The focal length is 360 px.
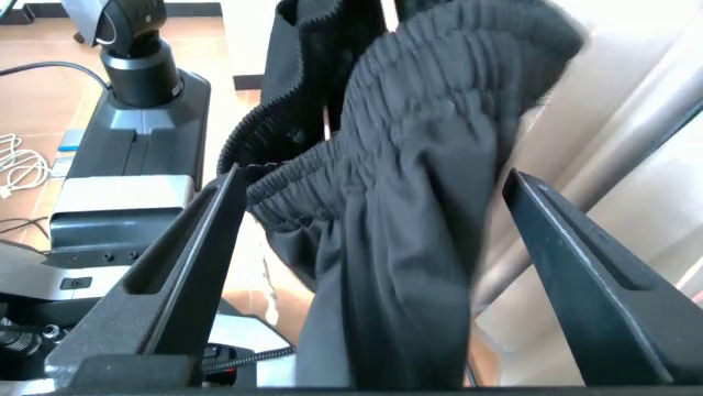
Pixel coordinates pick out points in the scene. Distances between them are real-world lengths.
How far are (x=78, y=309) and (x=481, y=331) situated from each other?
1.218 metres

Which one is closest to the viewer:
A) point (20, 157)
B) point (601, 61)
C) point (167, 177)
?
point (167, 177)

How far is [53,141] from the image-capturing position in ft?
5.687

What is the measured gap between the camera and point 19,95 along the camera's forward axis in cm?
191.5

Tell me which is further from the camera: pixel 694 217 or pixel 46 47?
pixel 46 47

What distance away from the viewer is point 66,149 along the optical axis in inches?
66.92

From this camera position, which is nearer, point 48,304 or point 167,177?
point 48,304

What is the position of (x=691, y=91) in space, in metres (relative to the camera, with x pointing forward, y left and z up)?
(0.483, -0.477, 0.151)

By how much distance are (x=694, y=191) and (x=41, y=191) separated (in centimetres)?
214.1

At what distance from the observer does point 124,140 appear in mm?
462

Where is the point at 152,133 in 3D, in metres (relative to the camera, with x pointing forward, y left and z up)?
(0.475, 0.264, 0.090)

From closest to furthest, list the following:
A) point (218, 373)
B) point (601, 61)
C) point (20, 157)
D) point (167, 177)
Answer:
point (167, 177) → point (601, 61) → point (218, 373) → point (20, 157)

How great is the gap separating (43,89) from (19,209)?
86.2 cm

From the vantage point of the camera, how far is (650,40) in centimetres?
52.6

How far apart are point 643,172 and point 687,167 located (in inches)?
2.36

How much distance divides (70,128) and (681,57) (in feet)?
7.570

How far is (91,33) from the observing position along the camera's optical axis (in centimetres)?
40.7

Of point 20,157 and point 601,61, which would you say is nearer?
point 601,61

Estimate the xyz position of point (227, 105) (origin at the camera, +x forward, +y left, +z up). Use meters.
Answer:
(1.859, 0.633, 0.501)

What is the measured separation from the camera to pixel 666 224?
0.557 metres

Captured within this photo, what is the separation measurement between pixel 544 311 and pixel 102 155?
1.029 m

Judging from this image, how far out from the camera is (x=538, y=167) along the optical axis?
822mm

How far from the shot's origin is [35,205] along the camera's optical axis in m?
1.513
